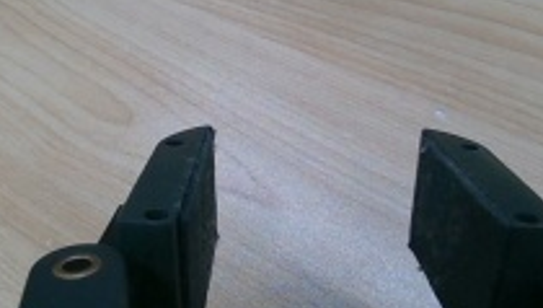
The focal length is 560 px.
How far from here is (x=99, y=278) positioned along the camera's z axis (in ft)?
0.22

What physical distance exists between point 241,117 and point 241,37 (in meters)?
0.03

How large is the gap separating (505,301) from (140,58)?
132 millimetres

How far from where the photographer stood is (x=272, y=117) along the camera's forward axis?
6.19 inches

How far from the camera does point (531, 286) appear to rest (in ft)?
0.24

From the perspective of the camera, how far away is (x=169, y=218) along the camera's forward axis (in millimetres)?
74

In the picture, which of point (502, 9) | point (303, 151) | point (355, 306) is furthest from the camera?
point (502, 9)

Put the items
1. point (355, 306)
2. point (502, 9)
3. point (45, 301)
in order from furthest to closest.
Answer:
point (502, 9) > point (355, 306) > point (45, 301)

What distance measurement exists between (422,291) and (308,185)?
0.04 m

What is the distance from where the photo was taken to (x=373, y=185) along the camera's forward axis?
143 mm

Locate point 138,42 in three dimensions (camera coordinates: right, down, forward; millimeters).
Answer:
(-42, -35, 178)

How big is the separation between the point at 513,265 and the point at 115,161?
4.26 inches

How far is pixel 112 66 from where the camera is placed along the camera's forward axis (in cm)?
17.3

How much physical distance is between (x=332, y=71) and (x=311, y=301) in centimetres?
7.1

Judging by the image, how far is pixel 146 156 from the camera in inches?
5.98

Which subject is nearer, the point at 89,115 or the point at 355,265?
the point at 355,265

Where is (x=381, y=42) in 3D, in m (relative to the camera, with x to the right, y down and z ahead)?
(0.034, -0.034, 0.172)

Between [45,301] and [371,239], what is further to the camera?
[371,239]

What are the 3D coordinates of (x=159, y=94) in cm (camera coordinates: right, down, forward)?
(-3.3, -1.7, 16.5)

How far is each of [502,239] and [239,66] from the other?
0.366 feet

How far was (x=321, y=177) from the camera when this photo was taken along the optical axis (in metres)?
0.14

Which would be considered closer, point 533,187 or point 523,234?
point 523,234

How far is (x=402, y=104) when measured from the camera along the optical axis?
0.518ft
